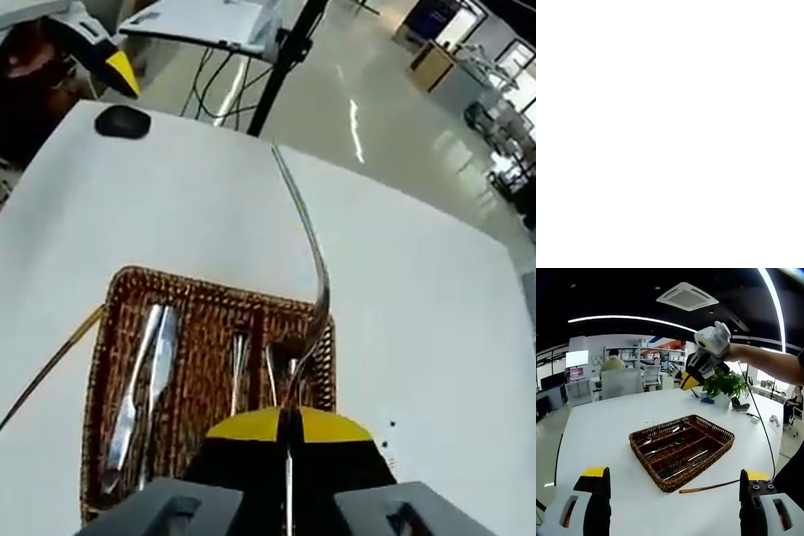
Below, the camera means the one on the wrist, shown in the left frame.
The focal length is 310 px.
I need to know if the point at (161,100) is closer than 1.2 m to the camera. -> No
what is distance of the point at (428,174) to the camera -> 2.52 m
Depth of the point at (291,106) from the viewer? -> 2.19 m
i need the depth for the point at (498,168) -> 3.58 m
